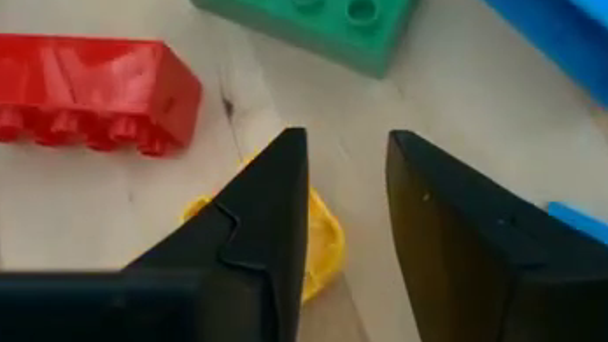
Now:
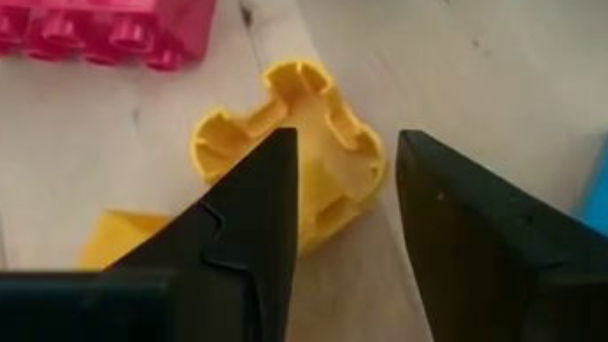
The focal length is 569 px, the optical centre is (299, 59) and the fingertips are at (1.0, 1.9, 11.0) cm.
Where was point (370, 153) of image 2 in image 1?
[332, 235]
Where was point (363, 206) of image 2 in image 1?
[327, 281]
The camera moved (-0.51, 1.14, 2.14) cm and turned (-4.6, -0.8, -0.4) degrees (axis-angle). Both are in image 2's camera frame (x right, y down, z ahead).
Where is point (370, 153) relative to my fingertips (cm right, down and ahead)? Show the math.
Match in image 1: (332, 235)
Lens distortion: small
Corrected for the turn = (332, 235) rotated by (4.6, 0.8, 0.4) degrees = (338, 186)
Shift in y = 186 - 153 = 33 px
Pixels from centre = 186 - 59 = 127 px
Depth = (focal length * move down - pixels from centre * move ahead) / shift = (569 * 1.14 - 127 * 2.14) / 33 = (648.66 - 271.78) / 33 = 376.88 / 33 = 11.4 cm
Right of the camera = (x - centre x) * depth / focal length = (370 - 299) * 11.4 / 569 = 1.4 cm
Down from the camera = (y - centre y) * depth / focal length = (153 - 59) * 11.4 / 569 = 1.9 cm
From the fingertips = (right, down, depth) - fingertips = (1.4, 1.9, 11.4) - (1.0, 1.9, 11.0) = (0.4, 0.0, 0.4) cm
Would the fingertips close on that exact spot? yes
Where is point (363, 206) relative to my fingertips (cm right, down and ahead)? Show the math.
Match in image 1: (327, 281)
Lens distortion: small
Corrected for the turn = (327, 281) rotated by (4.6, 0.8, 0.4) degrees = (333, 230)
Shift in x = 333 - 363 = -30 px
Pixels from centre = 333 - 299 = 34 px
Depth = (focal length * move right - pixels from centre * move ahead) / shift = (569 * (-0.51) - 34 * 2.14) / (-30) = (-290.19 - 72.76) / (-30) = -362.95 / (-30) = 12.1 cm
Right of the camera = (x - centre x) * depth / focal length = (363 - 299) * 12.1 / 569 = 1.4 cm
Down from the camera = (y - centre y) * depth / focal length = (206 - 59) * 12.1 / 569 = 3.1 cm
From the fingertips = (right, down, depth) - fingertips = (1.4, 3.1, 12.1) - (1.0, 1.9, 11.0) = (0.4, 1.2, 1.1) cm
Would the fingertips close on that exact spot? maybe
